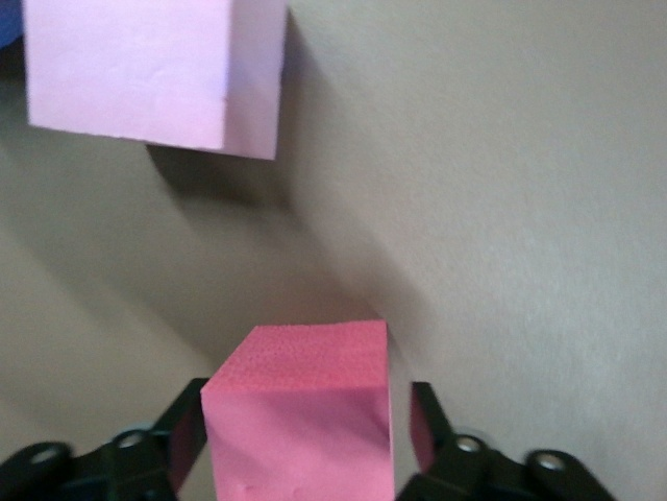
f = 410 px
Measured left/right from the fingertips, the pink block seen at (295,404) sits 0.2 cm left.
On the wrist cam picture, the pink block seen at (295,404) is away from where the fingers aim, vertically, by 2.0 cm up.
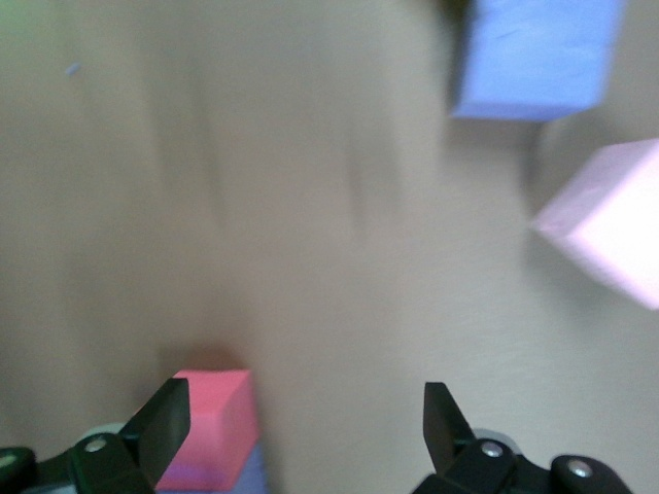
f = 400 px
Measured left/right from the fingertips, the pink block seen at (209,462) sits 6.1 cm left.
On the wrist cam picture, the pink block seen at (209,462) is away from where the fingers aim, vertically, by 6.6 cm down.
